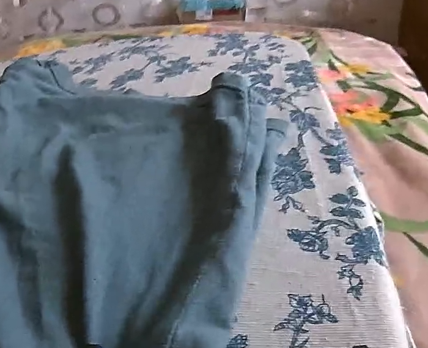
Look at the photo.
Give an estimate of the distance between the surface at <49, 153> and the surface at <283, 202>. 12.7 centimeters.
distance from camera to the surface at <117, 339>? 11.4 centimeters.
Verify: the surface at <255, 276> has smaller depth from the camera than the surface at <283, 202>. Yes or no? Yes.
Give me the depth of the surface at <49, 153>. 20.0 centimeters.
Give me the direct distance from the surface at <353, 27> to the surface at <94, 337>. 206.5 centimeters.
Between the surface at <25, 342> and the surface at <353, 27>, which is nearer the lens? The surface at <25, 342>.
What's the distance to the surface at <94, 337> from the camera position? 11.2 centimeters.
In three-dimensional space, how far apart are the surface at <25, 342> and the surface at <255, 276>? 8.9 centimeters.
